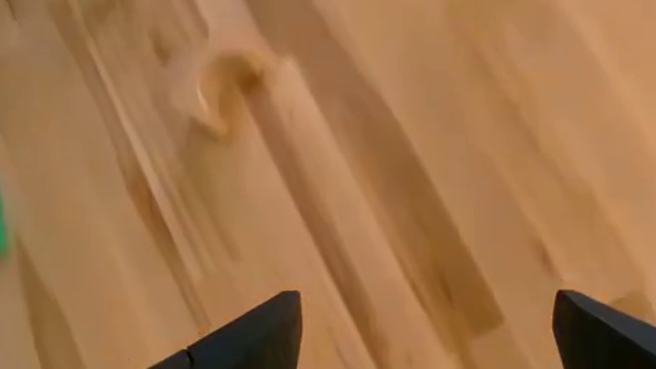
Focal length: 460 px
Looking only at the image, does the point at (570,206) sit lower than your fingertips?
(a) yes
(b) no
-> b
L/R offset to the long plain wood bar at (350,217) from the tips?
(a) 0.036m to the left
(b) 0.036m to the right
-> a
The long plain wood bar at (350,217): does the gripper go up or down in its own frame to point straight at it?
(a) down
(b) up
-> a
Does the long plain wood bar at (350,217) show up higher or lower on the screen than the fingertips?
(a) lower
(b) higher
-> b
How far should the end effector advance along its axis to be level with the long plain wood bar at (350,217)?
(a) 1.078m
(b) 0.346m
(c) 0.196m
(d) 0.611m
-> c
